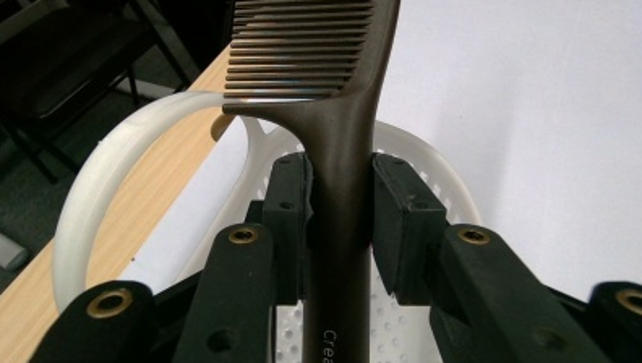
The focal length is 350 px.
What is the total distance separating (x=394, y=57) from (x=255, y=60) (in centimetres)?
24.6

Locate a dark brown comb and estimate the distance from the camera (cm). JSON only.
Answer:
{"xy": [338, 141], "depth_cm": 9.9}

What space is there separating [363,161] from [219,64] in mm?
340

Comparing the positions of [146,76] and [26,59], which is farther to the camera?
[146,76]

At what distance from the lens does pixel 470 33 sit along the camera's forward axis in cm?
32.5

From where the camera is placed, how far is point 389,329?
178 mm

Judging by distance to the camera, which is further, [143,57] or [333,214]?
[143,57]

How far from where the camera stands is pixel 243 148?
27.7cm

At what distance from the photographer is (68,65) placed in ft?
2.734

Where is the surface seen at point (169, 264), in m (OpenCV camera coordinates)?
(-0.097, 0.054, 0.222)

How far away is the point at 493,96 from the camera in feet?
0.898

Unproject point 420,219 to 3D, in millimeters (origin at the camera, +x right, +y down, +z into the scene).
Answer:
(22, 8, 78)

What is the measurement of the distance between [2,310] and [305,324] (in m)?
0.267

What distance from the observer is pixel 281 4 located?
0.103 meters

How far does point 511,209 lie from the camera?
21.4 centimetres

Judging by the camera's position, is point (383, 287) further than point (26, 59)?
No

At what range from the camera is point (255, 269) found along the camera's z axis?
64 millimetres

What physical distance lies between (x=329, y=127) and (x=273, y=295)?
0.170 ft
